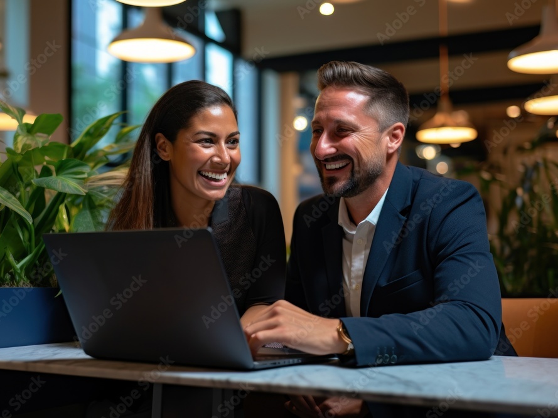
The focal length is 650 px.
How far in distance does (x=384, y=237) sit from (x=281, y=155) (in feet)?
25.9

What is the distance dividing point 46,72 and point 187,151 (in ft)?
10.6

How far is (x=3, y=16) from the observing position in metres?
4.30

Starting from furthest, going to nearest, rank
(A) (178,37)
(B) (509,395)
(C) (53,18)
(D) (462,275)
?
1. (C) (53,18)
2. (A) (178,37)
3. (D) (462,275)
4. (B) (509,395)

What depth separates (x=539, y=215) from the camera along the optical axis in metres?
3.57

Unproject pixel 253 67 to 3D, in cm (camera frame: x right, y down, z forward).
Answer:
(-34, -186, 854)

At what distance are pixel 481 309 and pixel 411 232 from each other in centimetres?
31

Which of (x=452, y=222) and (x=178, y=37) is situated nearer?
(x=452, y=222)

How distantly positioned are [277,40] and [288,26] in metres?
0.30

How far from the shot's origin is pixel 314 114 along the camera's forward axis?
1709 millimetres

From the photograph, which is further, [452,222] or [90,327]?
[452,222]

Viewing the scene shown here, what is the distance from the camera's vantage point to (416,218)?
151 cm

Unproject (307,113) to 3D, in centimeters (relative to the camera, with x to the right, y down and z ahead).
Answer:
(40, -135, 920)

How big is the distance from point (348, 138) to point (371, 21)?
5.81m

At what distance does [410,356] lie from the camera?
1097mm

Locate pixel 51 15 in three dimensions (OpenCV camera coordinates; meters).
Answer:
(-1.64, -1.40, 4.65)

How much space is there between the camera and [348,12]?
7.10 meters

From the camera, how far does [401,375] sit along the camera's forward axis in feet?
3.25

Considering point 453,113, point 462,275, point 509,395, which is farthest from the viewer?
point 453,113

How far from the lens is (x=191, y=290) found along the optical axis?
1.01 metres

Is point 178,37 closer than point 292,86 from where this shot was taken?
Yes

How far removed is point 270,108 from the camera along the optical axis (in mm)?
9156

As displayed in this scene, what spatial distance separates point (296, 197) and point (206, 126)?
788cm
